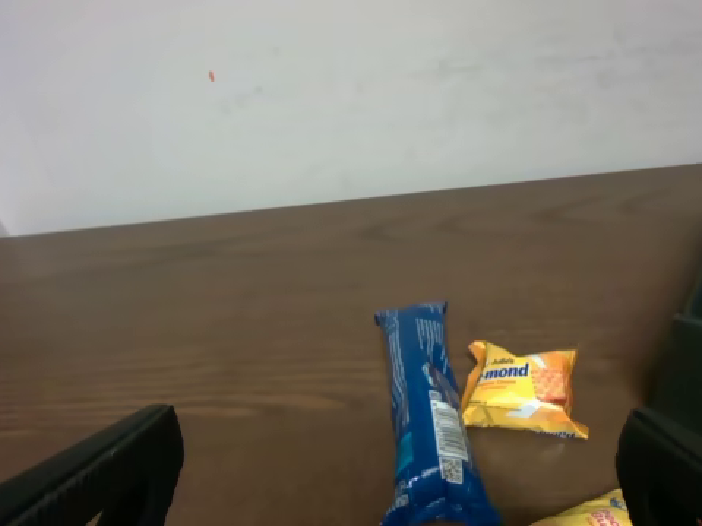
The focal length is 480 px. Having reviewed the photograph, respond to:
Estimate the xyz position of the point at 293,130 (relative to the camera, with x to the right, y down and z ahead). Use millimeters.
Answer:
(-69, -161, 588)

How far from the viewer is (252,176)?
624 millimetres

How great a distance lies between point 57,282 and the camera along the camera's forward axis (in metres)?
0.546

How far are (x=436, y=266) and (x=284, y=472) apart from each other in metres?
0.236

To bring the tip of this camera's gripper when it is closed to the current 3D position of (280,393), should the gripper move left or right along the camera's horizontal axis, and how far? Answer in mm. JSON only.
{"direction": "left", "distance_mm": 57}

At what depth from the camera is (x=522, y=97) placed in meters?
0.539

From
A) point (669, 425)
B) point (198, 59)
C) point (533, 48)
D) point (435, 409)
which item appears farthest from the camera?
point (198, 59)

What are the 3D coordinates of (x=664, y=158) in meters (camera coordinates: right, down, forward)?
(0.395, -0.132, 0.560)

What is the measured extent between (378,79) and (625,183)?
318 millimetres

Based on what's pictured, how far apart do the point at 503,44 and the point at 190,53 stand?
352mm

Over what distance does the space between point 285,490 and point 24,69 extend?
1.898ft

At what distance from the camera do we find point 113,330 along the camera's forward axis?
0.444 m

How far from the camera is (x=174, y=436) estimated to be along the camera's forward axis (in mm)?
98

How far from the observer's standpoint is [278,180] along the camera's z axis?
2.047 ft

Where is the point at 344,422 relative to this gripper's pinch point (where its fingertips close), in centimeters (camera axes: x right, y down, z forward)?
(-1.2, 7.0, 21.4)

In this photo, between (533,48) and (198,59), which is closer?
(533,48)

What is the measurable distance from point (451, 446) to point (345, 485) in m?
0.073

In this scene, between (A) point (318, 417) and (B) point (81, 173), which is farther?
(B) point (81, 173)

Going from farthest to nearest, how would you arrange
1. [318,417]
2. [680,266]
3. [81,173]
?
1. [81,173]
2. [680,266]
3. [318,417]

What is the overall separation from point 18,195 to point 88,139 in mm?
142

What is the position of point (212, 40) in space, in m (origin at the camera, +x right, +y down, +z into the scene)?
(-0.152, -0.248, 0.542)

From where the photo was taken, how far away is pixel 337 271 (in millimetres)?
471

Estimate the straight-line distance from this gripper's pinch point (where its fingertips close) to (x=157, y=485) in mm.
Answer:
45

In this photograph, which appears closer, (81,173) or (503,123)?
(503,123)

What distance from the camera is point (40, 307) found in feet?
1.651

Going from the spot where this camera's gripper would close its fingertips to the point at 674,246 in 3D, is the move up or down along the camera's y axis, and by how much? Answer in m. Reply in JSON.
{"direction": "up", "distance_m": 0.050}

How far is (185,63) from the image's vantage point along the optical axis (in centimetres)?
55.9
